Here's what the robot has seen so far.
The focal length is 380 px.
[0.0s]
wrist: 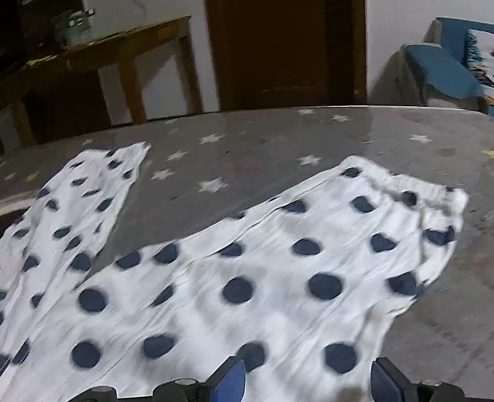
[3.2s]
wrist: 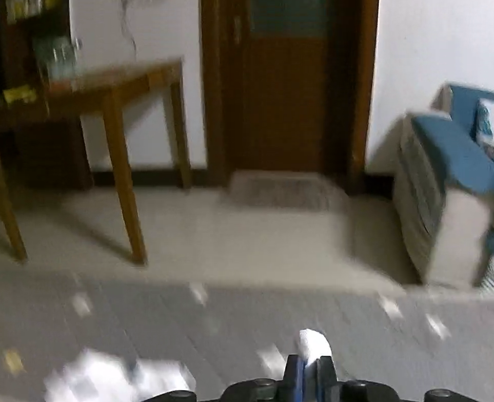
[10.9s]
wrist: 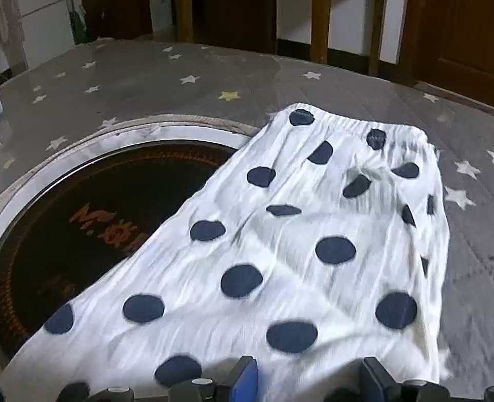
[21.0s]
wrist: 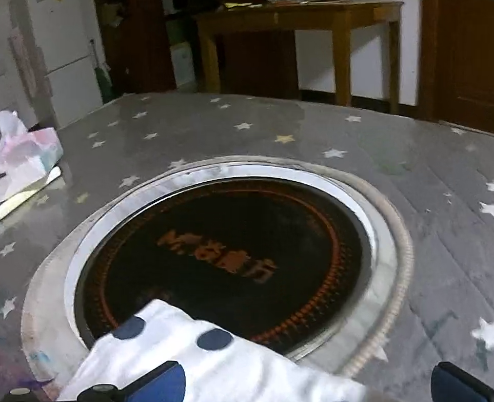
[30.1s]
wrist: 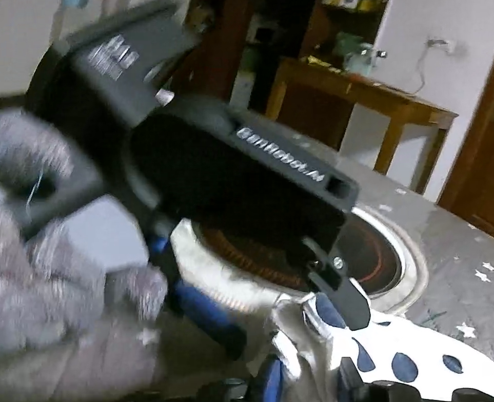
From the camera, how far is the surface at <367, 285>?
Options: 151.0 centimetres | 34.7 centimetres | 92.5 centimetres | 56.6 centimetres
34.7 centimetres
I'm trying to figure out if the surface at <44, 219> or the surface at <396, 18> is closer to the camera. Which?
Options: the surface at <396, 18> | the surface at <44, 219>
the surface at <44, 219>
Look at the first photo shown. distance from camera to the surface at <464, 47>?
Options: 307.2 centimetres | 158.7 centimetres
158.7 centimetres
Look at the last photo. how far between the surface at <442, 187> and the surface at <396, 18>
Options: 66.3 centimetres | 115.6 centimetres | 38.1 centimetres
115.6 centimetres
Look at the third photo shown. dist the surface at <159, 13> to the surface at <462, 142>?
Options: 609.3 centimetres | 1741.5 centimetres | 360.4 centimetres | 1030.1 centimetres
360.4 centimetres
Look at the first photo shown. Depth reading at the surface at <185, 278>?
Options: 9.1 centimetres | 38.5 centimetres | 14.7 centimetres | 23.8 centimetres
23.8 centimetres
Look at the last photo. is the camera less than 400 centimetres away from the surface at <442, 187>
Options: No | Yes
Yes
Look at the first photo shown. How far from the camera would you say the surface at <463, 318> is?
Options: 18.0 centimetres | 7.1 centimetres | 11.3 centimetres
18.0 centimetres
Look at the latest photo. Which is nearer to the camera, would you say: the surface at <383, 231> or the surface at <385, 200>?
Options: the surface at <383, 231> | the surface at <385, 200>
the surface at <383, 231>
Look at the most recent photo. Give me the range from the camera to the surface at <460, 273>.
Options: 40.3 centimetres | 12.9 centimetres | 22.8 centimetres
40.3 centimetres
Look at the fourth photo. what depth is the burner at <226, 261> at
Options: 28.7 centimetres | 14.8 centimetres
28.7 centimetres
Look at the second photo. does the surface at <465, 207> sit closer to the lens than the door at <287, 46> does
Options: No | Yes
Yes
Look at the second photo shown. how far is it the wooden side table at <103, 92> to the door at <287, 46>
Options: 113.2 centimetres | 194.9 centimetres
113.2 centimetres
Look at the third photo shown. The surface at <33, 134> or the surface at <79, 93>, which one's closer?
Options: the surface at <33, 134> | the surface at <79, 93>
the surface at <33, 134>
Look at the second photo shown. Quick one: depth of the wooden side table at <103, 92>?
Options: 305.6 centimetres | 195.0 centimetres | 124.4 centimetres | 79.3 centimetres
124.4 centimetres
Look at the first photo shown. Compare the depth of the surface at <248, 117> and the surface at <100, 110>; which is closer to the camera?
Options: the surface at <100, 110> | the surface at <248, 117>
the surface at <248, 117>
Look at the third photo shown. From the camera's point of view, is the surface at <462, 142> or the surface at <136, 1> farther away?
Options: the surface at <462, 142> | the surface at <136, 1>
the surface at <136, 1>
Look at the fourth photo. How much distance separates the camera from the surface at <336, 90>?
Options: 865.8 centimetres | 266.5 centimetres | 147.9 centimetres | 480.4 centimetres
147.9 centimetres
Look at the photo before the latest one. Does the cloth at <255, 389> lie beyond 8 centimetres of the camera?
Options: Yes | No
Yes
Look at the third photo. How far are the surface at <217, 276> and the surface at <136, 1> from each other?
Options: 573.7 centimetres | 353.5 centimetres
353.5 centimetres
